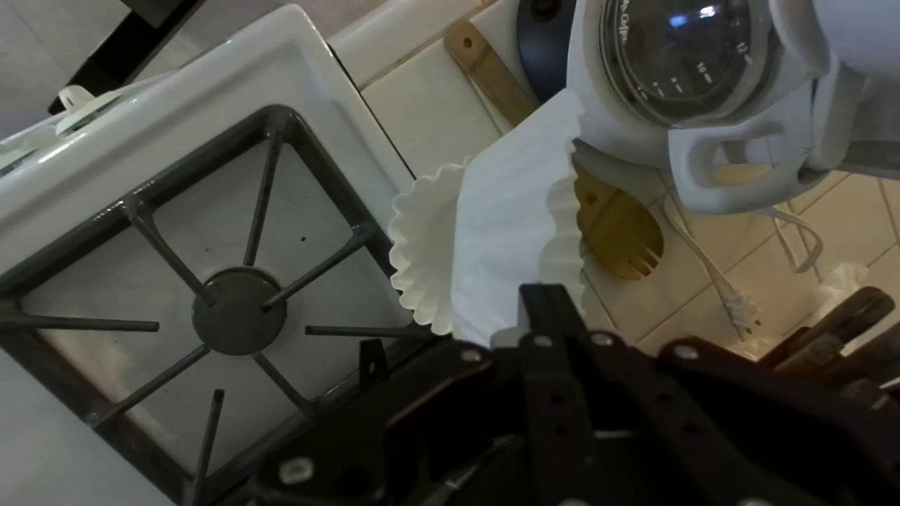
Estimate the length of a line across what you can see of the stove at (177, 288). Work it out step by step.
Real size ≈ 30.6 cm
Endpoints: (40, 381), (391, 145)
Size in the image = sqrt((391 - 40)^2 + (381 - 145)^2) = 423 px
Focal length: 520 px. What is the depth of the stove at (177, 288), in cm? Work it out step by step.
Depth = focal length * real size / size in the image = 520 * 30.6 / 423 = 37.6 cm
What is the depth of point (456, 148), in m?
0.424
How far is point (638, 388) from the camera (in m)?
0.101
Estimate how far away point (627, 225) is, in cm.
47.4
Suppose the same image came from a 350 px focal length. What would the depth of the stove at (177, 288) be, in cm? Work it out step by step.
Depth = focal length * real size / size in the image = 350 * 30.6 / 423 = 25.3 cm
